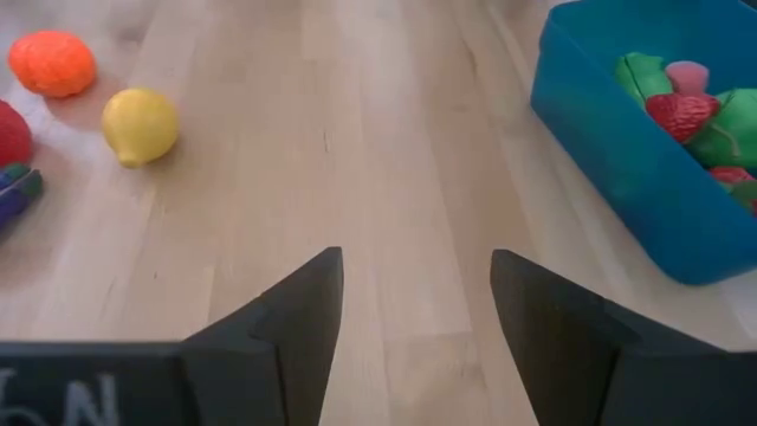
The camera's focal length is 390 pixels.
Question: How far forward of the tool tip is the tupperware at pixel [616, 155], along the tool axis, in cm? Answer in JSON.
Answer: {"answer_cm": 12.6}

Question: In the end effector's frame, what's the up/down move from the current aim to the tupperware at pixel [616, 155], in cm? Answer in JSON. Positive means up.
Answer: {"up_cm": 0.7}

